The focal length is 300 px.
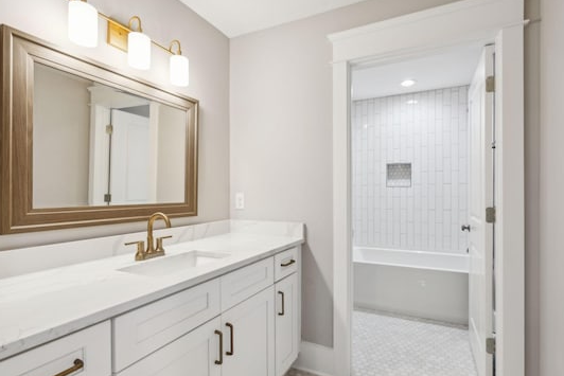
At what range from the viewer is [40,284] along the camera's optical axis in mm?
1099

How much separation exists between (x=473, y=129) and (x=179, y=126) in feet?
6.72

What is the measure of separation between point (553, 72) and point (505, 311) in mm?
1173

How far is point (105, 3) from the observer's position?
1533 mm

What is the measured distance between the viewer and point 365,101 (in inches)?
159

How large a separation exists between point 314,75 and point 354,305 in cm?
227

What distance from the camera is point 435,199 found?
3.63 m

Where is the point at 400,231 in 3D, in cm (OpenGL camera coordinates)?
(154, -56, -382)

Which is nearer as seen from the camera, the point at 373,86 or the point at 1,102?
the point at 1,102

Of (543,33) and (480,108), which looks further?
(480,108)

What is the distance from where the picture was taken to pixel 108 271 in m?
1.26

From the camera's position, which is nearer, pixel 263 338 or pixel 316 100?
pixel 263 338

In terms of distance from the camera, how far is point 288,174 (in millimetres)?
2122

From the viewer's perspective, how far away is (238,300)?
1406 mm

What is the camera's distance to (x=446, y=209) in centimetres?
356

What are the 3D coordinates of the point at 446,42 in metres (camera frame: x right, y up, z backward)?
(0.92, 0.81, -1.62)

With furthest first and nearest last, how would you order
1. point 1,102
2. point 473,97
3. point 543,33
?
point 473,97, point 543,33, point 1,102

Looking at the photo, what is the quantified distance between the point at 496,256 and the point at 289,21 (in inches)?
77.9

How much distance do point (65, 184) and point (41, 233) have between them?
220mm

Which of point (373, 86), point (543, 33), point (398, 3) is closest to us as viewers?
point (543, 33)

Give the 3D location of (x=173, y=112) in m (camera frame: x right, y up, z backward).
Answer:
(-0.67, 0.47, -1.92)

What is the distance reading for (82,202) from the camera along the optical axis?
1.44 meters

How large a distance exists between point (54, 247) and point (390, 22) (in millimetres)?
2064
